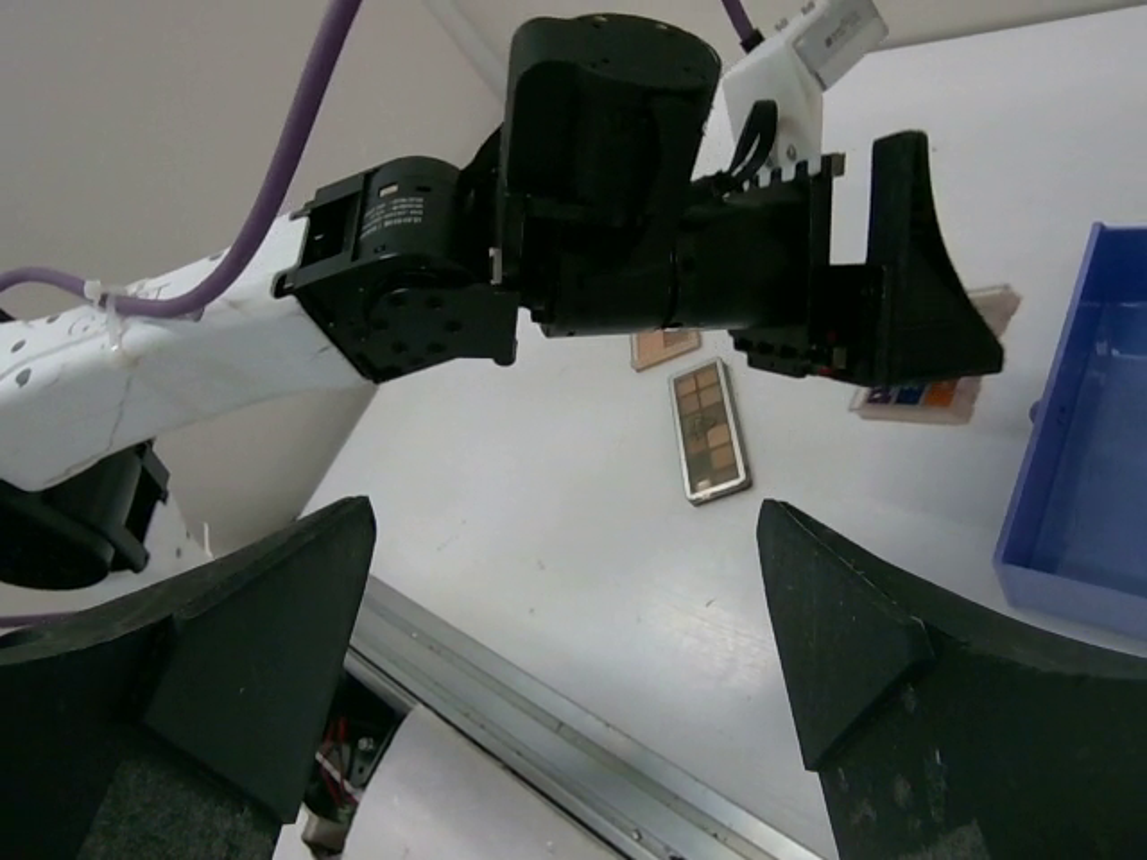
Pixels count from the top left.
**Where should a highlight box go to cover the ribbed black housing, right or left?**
right

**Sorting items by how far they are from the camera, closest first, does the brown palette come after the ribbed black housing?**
yes

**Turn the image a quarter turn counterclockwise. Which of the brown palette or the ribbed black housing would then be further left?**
the ribbed black housing

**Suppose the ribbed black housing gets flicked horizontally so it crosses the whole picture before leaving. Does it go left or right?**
left

